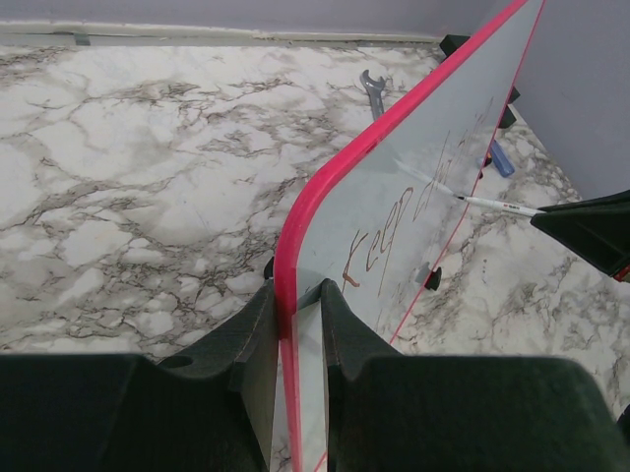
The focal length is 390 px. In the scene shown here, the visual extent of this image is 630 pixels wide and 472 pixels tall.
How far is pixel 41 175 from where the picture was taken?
0.362 m

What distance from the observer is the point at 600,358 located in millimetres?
572

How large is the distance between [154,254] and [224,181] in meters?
0.119

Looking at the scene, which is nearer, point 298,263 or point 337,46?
point 298,263

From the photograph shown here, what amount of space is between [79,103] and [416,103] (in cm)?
40.4

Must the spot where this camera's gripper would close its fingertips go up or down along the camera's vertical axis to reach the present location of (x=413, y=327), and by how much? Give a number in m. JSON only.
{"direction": "down", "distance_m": 0.085}

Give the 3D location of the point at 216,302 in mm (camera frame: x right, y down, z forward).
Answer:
(-100, 60, 376)

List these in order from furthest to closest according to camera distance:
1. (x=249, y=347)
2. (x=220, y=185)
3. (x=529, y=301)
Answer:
1. (x=529, y=301)
2. (x=220, y=185)
3. (x=249, y=347)

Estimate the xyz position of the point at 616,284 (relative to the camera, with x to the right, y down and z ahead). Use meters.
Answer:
(0.531, 0.078, 0.679)

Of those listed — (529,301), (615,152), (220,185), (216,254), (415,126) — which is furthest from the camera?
(615,152)

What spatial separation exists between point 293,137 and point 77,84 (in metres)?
0.255

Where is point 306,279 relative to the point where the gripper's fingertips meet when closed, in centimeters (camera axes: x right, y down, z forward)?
(0.3, -0.6, -2.1)

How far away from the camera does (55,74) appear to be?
41.6 centimetres

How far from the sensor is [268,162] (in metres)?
0.479

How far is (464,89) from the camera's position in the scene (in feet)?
0.703

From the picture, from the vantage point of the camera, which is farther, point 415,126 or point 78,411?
point 415,126

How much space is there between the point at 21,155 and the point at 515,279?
0.629m

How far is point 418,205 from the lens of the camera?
24.3 centimetres

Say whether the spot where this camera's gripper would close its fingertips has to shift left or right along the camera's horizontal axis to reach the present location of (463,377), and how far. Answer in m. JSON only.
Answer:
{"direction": "right", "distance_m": 0.019}

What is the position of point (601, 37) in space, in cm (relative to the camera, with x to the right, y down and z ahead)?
(52.3, -37.4, 70.3)

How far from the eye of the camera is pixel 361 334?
0.092 meters

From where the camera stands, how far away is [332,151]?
0.536m

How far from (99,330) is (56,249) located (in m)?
0.084

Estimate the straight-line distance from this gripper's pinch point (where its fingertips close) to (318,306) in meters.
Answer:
0.036

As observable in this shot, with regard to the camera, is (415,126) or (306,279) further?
(415,126)

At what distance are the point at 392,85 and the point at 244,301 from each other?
0.484m

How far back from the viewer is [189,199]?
41.3cm
